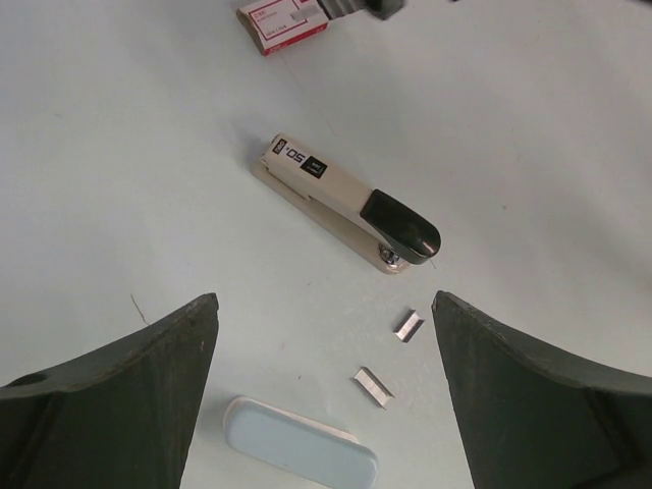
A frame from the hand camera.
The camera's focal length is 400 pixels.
the depth at pixel (139,452)?
=> Roughly 8.7 cm.
Please report how much more distance separates the camera from pixel (630,101) than from pixel (468,266).
=> Pixel (630,101) is farther by 12.0 cm.
Looking at this photo, what's the depth of pixel (96,430)?
=> That's 7.1 cm.
What distance is there between pixel (96,430) and pixel (192,148)?
=> Just about 25.3 cm.
